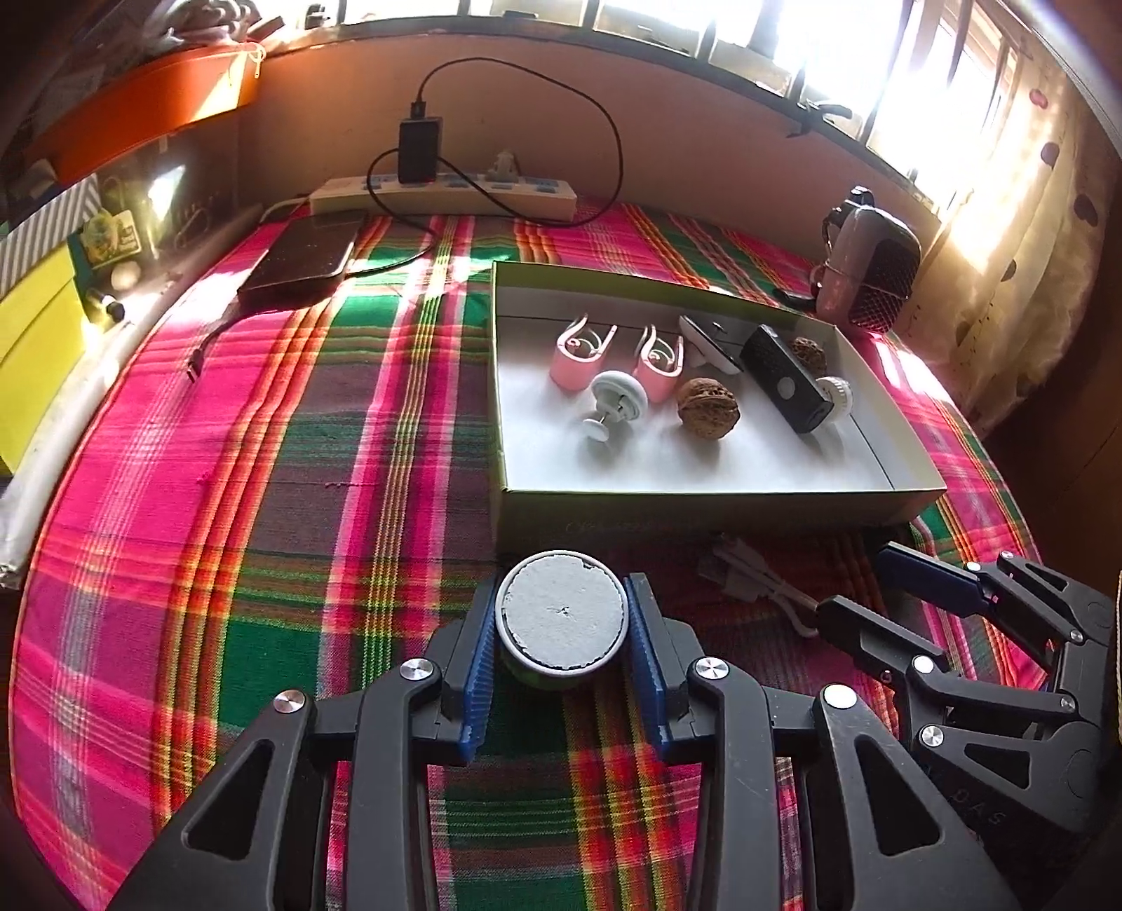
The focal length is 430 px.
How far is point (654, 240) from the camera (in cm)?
37.2
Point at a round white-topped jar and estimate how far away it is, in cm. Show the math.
Location: (561, 612)
Endpoints: (499, 638), (627, 595)
Size in the image = √((627 - 499)² + (638 - 595)²) = 135 px
Real size ≈ 3.4 cm
Depth = focal length × real size / size in the image = 430 × 3.4 / 135 = 10.8 cm
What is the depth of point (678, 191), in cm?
44.5
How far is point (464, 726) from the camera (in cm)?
7.0
